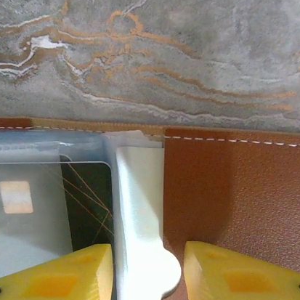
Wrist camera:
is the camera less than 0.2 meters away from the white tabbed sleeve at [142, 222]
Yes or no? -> Yes
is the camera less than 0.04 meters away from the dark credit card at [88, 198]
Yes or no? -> No
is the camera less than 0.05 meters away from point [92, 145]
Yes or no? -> No
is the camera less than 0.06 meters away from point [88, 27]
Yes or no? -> No
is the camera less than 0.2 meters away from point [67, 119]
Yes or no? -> Yes
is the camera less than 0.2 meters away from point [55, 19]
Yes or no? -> Yes
